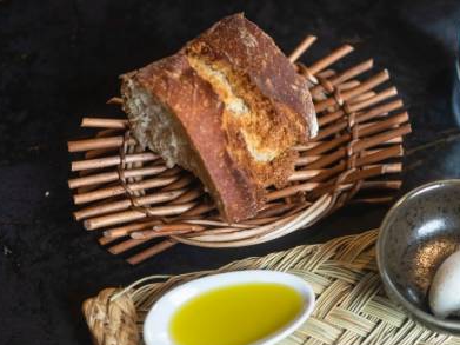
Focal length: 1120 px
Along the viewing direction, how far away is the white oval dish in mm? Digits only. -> 620
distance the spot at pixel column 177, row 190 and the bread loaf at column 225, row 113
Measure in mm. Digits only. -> 63
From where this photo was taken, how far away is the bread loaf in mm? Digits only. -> 638
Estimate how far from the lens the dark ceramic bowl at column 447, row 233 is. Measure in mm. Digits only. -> 646
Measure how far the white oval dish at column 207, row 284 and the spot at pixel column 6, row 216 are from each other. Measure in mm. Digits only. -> 161
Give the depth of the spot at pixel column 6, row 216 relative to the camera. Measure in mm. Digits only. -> 694
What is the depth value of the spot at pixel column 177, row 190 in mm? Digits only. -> 672
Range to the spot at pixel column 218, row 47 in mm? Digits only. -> 643
